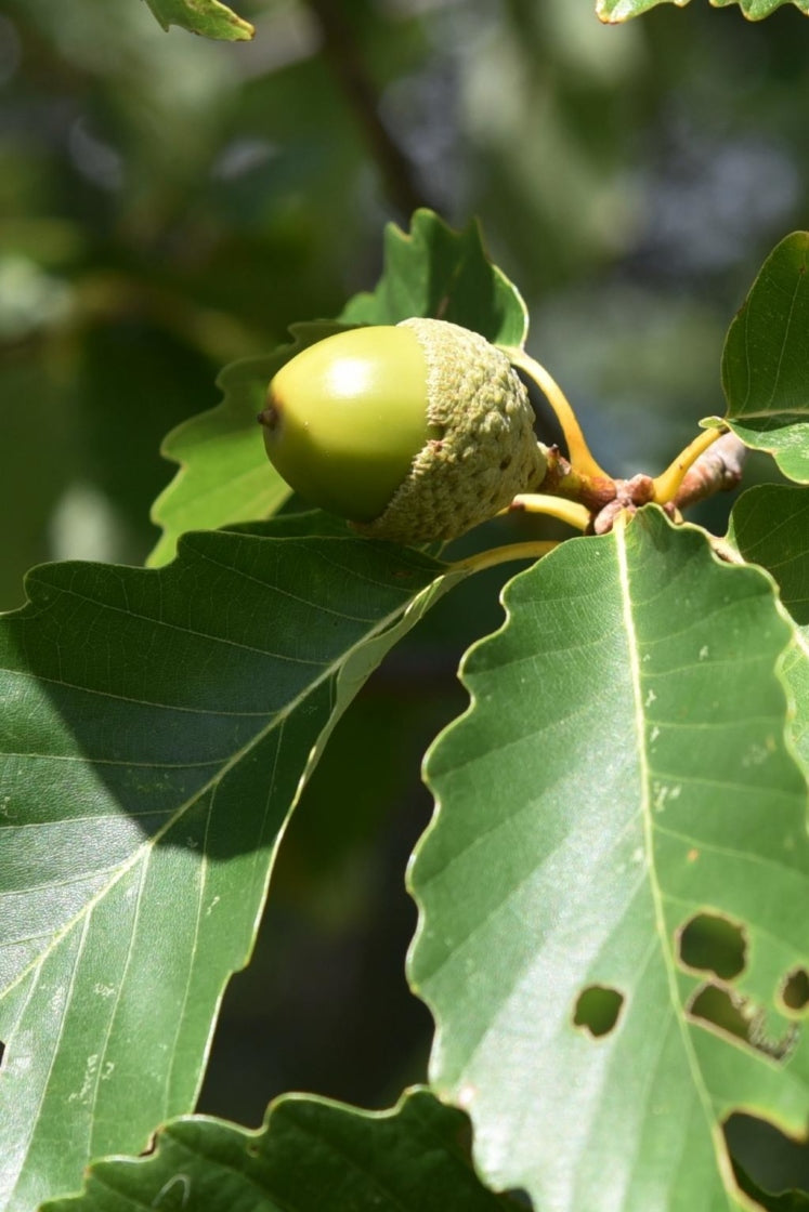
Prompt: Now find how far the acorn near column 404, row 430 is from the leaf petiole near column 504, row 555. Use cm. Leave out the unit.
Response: 2.3

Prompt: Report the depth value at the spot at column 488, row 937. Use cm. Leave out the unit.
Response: 17.7

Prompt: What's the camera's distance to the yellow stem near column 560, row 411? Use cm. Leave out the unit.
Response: 22.3

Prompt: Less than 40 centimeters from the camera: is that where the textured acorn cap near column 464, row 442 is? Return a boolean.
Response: True

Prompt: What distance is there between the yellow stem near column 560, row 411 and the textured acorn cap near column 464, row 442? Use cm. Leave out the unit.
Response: 2.2

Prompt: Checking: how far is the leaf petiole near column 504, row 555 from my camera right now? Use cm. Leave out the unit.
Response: 21.9

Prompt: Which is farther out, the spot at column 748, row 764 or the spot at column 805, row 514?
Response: spot at column 805, row 514

